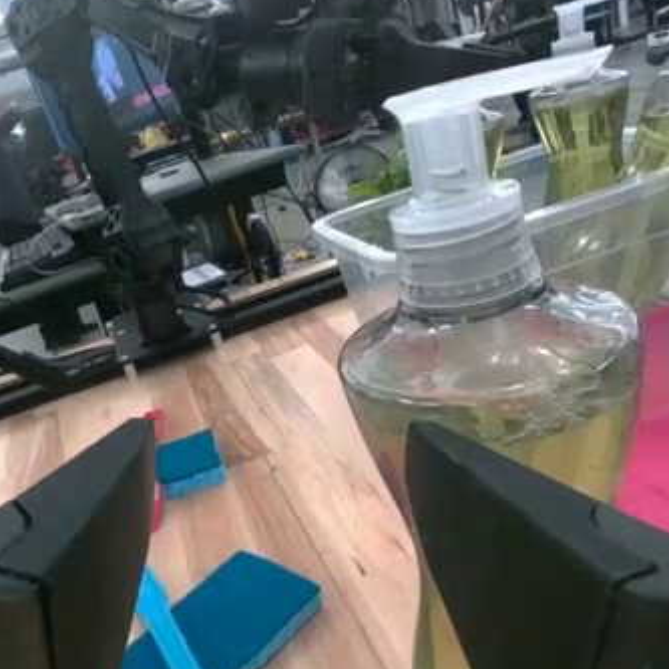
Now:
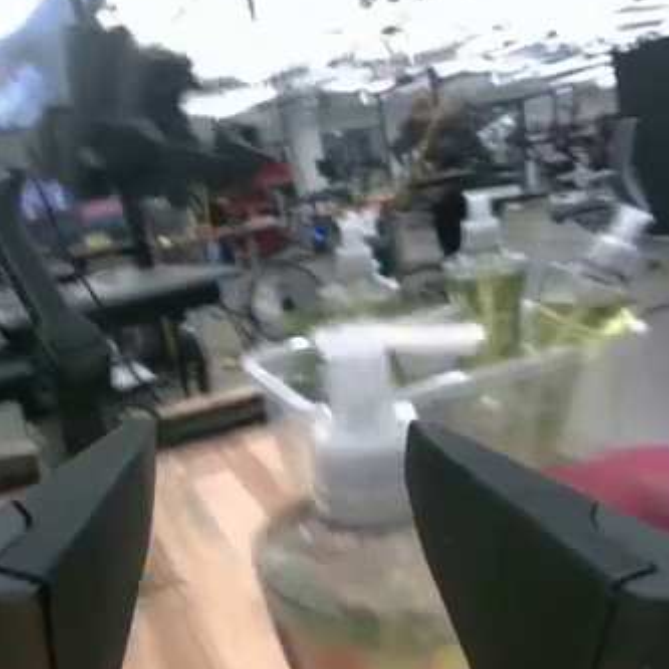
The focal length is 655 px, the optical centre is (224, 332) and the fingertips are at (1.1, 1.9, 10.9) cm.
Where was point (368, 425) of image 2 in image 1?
[459, 201]
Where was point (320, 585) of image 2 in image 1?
[413, 385]
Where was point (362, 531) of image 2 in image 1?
[458, 317]
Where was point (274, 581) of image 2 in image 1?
[362, 387]
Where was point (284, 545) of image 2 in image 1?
[374, 349]
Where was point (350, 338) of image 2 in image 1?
[433, 103]
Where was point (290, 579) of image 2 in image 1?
[379, 381]
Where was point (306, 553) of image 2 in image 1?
[397, 352]
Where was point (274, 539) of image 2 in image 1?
[357, 352]
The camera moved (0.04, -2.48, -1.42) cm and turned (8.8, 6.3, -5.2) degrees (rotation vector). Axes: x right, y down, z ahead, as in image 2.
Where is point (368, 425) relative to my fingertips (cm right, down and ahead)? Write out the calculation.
Same point in image 1: (459, 201)
Lens distortion: small
Without the rotation = (459, 201) rotated by (-8.8, -6.3, 5.2) degrees = (383, 323)
Shift in y = 323 − 425 = -102 px
Pixels from centre = 323 − 332 = -9 px
Depth = (focal length × move down − pixels from centre × move ahead) ÷ shift = (655 × (-2.48) − (-9) × (-1.42)) ÷ (-102) = (-1624.4 − 12.78) ÷ (-102) = -1637.18 ÷ (-102) = 16.1 cm
Right of the camera = (x − centre x) × depth ÷ focal length = (368 − 224) × 16.1 ÷ 655 = 3.5 cm
Down from the camera = (y − centre y) × depth ÷ focal length = (425 − 332) × 16.1 ÷ 655 = 2.3 cm
From the fingertips = (right, down, depth) − fingertips = (3.5, 2.3, 16.1) − (1.1, 1.9, 10.9) = (2.4, 0.4, 5.2) cm
Is that point where the fingertips would close? no
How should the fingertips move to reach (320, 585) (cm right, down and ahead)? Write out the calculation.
Same point in image 1: (413, 385)
Lens distortion: small
Without the rotation = (413, 385) rotated by (-8.8, -6.3, 5.2) degrees = (331, 500)
Shift in y = 500 − 585 = -85 px
Pixels from centre = 500 − 332 = 168 px
Depth = (focal length × move down − pixels from centre × move ahead) ÷ shift = (655 × (-2.48) − 168 × (-1.42)) ÷ (-85) = (-1624.4 − (-238.56)) ÷ (-85) = -1385.84 ÷ (-85) = 16.3 cm
Right of the camera = (x − centre x) × depth ÷ focal length = (320 − 224) × 16.3 ÷ 655 = 2.4 cm
Down from the camera = (y − centre y) × depth ÷ focal length = (585 − 332) × 16.3 ÷ 655 = 6.3 cm
From the fingertips = (right, down, depth) − fingertips = (2.4, 6.3, 16.3) − (1.1, 1.9, 10.9) = (1.3, 4.4, 5.4) cm
Is that point where the fingertips would close? no
